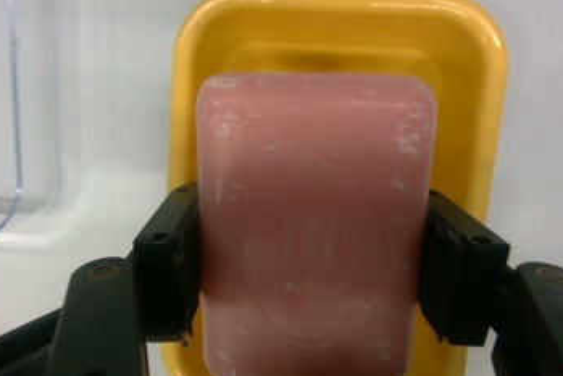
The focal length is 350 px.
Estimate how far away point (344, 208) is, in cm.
6.8
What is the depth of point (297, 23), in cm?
10.3
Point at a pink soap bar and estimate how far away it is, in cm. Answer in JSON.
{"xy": [316, 217], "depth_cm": 6.8}
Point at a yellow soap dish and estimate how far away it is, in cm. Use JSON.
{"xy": [483, 96], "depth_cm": 9.6}
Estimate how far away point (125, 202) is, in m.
0.145
